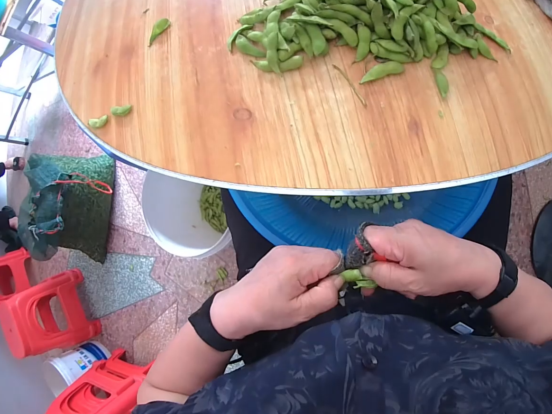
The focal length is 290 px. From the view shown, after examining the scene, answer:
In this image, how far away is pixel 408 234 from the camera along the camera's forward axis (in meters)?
0.23

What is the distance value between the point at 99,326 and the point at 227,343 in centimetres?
150.2

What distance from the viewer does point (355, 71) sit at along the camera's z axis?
0.25 meters

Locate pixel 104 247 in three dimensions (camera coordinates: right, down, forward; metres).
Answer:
(-0.864, 0.181, 1.266)

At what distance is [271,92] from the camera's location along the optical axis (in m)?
0.27

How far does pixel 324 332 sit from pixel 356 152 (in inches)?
6.31

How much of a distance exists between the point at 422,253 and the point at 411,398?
118 millimetres

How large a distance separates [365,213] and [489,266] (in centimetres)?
29.5

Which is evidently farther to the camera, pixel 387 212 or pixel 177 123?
pixel 387 212

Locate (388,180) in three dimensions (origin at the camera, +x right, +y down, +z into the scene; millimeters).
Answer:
(98, -25, 242)

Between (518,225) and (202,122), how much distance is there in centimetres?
111.0

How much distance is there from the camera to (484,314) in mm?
228

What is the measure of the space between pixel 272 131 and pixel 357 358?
0.21 metres

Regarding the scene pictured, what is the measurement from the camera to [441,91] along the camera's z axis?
0.739 feet

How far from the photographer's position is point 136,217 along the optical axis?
1.21 meters

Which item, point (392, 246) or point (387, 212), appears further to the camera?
point (387, 212)

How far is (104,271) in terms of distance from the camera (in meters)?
1.27

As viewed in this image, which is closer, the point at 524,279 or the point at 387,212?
the point at 524,279

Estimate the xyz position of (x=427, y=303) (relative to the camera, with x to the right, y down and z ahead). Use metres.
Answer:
(0.164, 0.103, 0.273)

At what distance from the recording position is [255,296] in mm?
248

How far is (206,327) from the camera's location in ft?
0.86
